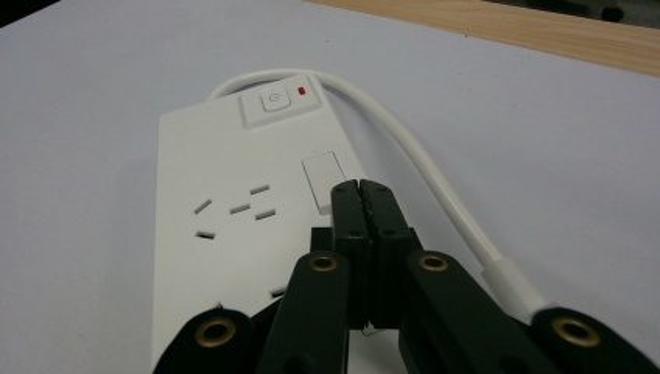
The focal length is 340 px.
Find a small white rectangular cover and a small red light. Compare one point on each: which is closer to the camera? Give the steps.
Small white rectangular cover: pixel (324, 181), depth ≈ 13.2 cm
Small red light: pixel (302, 91), depth ≈ 16.7 cm
Comparison: 13.2 < 16.7
Answer: small white rectangular cover
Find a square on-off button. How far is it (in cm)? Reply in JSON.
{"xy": [274, 100], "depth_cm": 16.4}
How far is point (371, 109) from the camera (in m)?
0.175
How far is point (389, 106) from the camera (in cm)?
19.3
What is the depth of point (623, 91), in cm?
17.8
